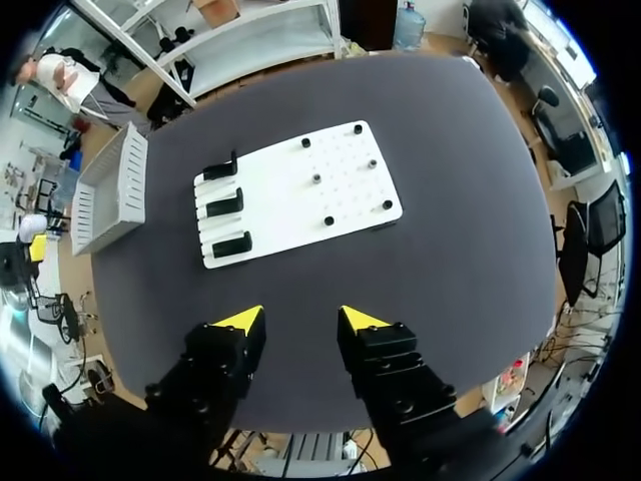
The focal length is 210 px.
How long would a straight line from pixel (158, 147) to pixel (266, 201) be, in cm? Approx. 32.1 cm.
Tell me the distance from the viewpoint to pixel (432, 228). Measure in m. Approx. 0.261 m.
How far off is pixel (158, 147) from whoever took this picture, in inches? Approx. 14.2 in.
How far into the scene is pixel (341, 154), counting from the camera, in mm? Approx. 286 mm.
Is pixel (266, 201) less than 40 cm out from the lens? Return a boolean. True
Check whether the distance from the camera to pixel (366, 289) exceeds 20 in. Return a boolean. False
